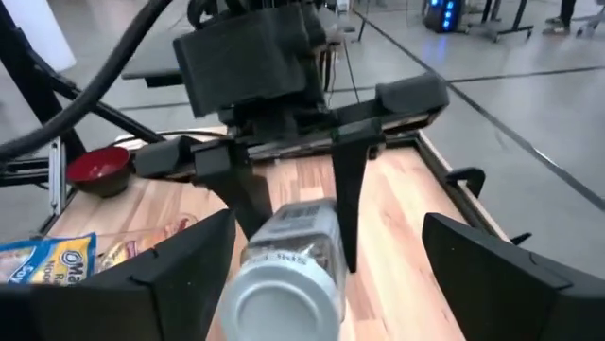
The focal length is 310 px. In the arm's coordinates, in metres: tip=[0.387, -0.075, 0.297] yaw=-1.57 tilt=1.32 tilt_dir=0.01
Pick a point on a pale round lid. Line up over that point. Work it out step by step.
Pale round lid: at (278, 307)
Spot straight below the gripper: (331, 260)
Offset right in the image ≈ -0.020 m
Offset up in the image ≈ -0.017 m
Image right, in the arm's axes = (cos(yaw), sin(yaw)) = (cos(-1.57), sin(-1.57)) = (0.001, -1.000)
Image up, in the arm's axes = (-sin(yaw), cos(yaw)) = (1.000, 0.001)
Move = offset right × image right + offset up × image up = -0.020 × (0.001, -1.000) + (-0.017) × (1.000, 0.001) = (-0.017, 0.020) m
New position = tip + move = (0.387, -0.075) + (-0.017, 0.020) = (0.370, -0.055) m
Distance to move = √((-0.017)² + 0.020²) = 0.026 m
Lined up before moving (within 0.02 m)? 0.026 ≥ 0.02, so no
